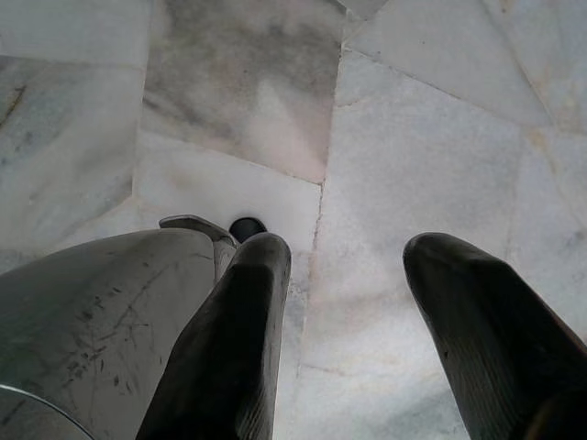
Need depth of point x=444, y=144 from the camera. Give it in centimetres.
62.2 cm or so.
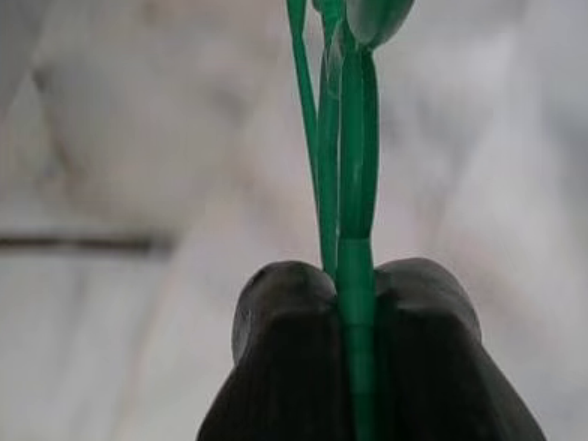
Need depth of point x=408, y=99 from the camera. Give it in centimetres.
72.9 cm or so.
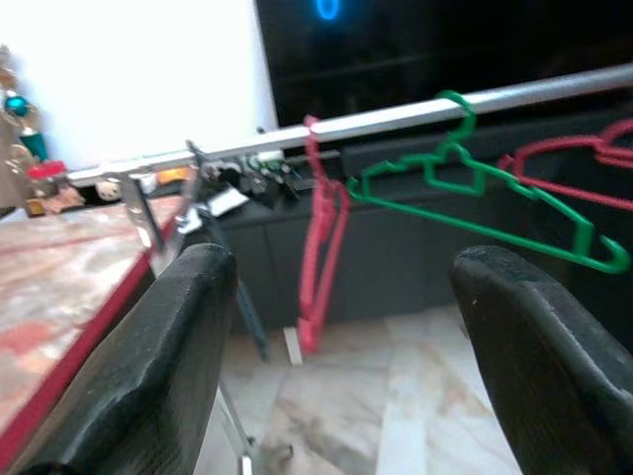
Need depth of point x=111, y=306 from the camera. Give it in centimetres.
45.9 cm or so.
